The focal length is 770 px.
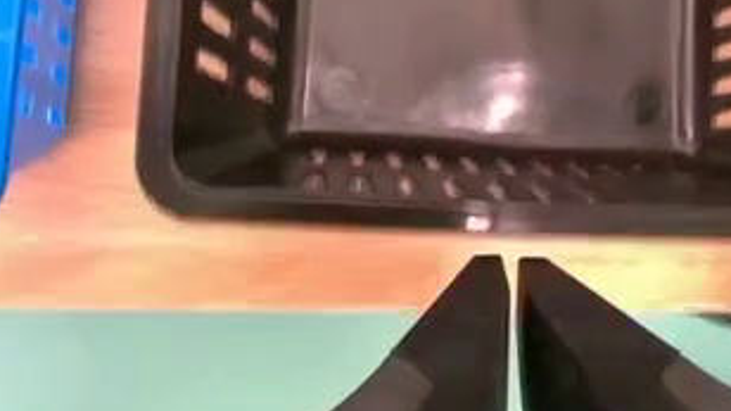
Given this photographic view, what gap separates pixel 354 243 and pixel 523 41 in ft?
0.174

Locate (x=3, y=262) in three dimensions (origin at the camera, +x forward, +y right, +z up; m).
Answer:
(0.149, -0.066, -0.010)

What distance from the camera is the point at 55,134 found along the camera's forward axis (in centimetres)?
14.2

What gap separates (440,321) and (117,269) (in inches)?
3.39

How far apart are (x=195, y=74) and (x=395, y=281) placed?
6.2 cm

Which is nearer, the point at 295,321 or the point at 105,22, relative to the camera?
the point at 105,22

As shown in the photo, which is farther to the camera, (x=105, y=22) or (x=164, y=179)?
(x=105, y=22)

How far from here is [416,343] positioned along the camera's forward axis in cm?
7.8

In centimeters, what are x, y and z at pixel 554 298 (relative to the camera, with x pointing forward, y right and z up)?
(8.9, 2.2, -1.1)

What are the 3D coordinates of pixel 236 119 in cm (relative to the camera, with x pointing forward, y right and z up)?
(12.7, -2.1, 1.4)

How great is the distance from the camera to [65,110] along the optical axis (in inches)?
5.80

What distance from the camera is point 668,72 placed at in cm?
15.4

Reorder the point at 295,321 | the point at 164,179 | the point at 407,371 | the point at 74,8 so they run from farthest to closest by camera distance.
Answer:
the point at 295,321, the point at 74,8, the point at 164,179, the point at 407,371

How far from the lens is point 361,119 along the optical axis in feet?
0.499

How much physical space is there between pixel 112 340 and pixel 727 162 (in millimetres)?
229

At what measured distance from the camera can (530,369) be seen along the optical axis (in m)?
0.092

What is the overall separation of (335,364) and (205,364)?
4.8 centimetres

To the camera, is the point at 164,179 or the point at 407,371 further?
the point at 164,179

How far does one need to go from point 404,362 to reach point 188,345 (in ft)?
0.773

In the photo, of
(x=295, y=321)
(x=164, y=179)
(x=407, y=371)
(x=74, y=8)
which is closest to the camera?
(x=407, y=371)

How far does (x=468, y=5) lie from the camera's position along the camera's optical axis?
153 mm

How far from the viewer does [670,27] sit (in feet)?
0.505

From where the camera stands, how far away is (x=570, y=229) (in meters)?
0.109
